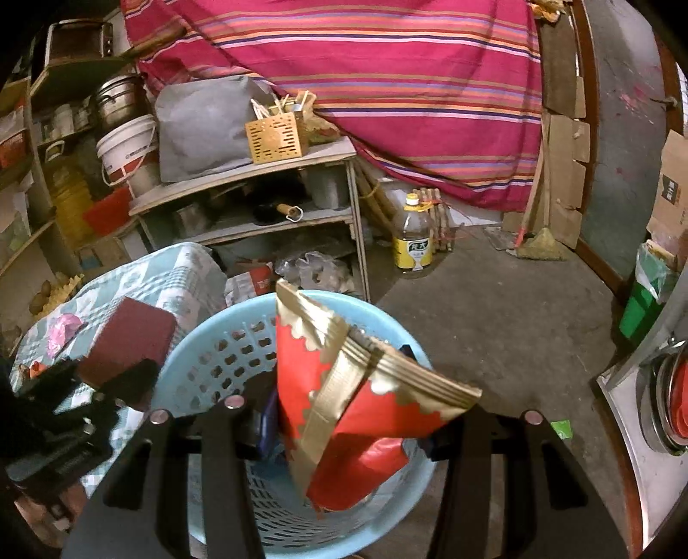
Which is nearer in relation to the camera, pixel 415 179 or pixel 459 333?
pixel 459 333

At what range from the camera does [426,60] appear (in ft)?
2.350

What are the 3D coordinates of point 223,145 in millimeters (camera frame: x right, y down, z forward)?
(-370, -417, 667)

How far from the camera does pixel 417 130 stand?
0.903m

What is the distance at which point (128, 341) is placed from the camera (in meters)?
0.141

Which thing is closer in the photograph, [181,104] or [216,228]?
[181,104]

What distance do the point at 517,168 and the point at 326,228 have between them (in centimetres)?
99.4

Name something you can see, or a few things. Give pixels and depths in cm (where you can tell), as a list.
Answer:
- pink wrapper [62, 331]
- basket [215, 357]: 25.5 cm
- metal appliance [662, 400]
- striped curtain [387, 86]: 78.6 cm

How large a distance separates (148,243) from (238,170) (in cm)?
45.5

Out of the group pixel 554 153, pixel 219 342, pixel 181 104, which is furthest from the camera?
pixel 554 153

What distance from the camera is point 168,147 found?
0.737 metres

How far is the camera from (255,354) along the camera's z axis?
0.956 feet

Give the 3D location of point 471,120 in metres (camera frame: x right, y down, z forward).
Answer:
(0.531, -0.680, 0.867)

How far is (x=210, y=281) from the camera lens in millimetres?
455

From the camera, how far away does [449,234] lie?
47.77 inches

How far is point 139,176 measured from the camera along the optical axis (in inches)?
30.05

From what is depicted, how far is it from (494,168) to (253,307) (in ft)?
4.017

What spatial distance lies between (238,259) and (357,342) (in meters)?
1.054
